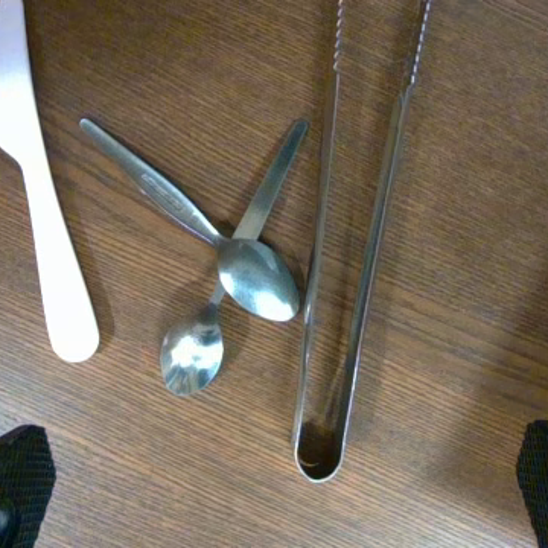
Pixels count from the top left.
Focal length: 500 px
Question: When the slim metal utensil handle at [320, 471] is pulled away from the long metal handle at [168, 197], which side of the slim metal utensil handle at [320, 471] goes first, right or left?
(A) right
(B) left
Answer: A

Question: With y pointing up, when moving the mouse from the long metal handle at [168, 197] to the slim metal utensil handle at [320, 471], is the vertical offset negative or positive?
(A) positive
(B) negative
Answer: B

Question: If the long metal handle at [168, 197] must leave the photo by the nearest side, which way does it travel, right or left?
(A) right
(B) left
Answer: B

